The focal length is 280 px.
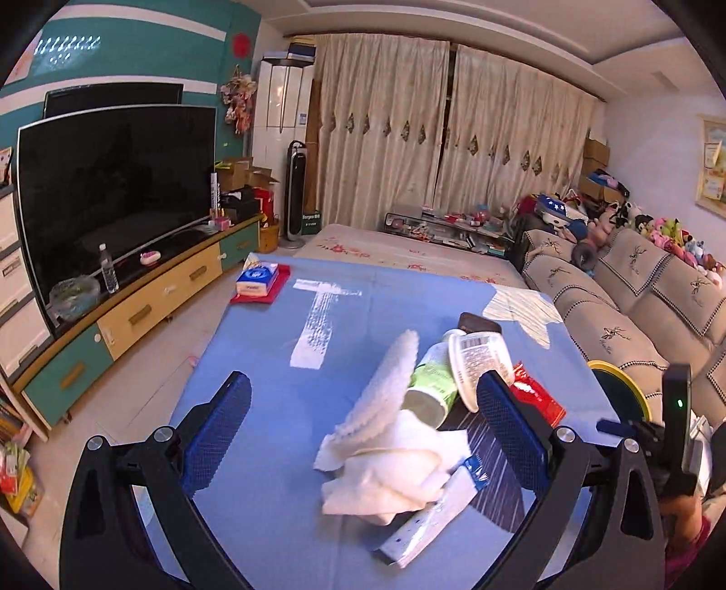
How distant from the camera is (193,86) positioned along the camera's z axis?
132.3 cm

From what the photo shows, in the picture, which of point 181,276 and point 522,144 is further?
point 522,144

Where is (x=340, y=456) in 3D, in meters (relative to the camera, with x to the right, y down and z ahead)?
(-0.016, 0.131, 0.206)

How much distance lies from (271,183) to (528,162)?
2.510 meters

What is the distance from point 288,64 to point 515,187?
250.5cm

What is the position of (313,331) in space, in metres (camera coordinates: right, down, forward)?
(-0.064, 0.044, 0.379)

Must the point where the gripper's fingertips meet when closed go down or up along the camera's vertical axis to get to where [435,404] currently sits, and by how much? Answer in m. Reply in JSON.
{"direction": "down", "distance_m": 0.060}

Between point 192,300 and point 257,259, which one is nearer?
point 257,259

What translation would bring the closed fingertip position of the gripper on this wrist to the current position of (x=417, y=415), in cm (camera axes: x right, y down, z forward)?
(5.4, 7.5, 11.2)

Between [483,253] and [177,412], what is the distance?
8.554 feet

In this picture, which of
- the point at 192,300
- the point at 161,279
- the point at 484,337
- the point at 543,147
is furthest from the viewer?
the point at 543,147

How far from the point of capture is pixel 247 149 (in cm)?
218.8

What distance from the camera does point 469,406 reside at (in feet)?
0.831

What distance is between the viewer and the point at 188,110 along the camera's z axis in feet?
3.986

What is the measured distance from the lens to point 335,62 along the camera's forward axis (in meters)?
2.090

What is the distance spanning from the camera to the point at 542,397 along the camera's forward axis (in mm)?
291

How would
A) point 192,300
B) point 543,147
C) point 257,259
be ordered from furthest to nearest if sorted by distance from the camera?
point 543,147, point 192,300, point 257,259

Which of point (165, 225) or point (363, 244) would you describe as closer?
point (165, 225)

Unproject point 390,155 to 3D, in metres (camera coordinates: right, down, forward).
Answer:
(0.310, -1.441, 2.531)

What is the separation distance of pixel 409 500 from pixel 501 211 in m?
3.002

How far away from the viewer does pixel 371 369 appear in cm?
33.2

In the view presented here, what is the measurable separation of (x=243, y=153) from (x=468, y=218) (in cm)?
226.5

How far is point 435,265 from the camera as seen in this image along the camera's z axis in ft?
6.652

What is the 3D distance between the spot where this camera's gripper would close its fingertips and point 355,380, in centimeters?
19.1

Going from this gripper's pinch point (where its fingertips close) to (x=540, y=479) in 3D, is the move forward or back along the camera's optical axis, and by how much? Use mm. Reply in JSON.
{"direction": "back", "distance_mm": 77}

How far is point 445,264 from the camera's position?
2068 mm

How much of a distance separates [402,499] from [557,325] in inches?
18.70
